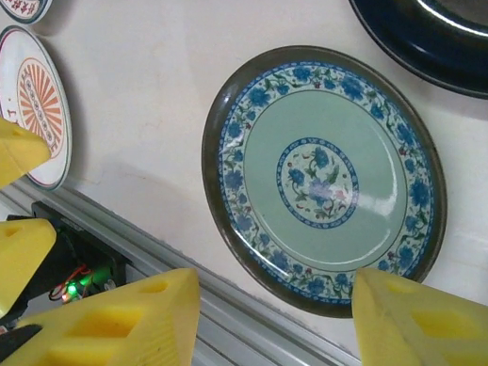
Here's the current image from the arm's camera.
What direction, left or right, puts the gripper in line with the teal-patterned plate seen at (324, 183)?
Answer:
Right
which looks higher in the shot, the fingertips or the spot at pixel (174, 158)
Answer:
The spot at pixel (174, 158)
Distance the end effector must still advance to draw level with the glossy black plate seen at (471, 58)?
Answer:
3.0 inches
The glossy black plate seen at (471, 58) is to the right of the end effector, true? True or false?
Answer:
True
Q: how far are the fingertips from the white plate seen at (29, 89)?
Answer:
17.1 inches
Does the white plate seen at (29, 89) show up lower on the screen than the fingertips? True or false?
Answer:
False
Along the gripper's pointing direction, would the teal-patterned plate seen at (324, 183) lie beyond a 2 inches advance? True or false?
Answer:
True
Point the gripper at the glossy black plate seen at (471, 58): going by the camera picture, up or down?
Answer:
Up
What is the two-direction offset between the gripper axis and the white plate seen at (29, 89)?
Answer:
10.9 inches left and 1.9 inches down
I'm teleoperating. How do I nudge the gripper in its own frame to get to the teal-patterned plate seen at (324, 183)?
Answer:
1.1 inches right, 1.4 inches down and 4.3 inches forward
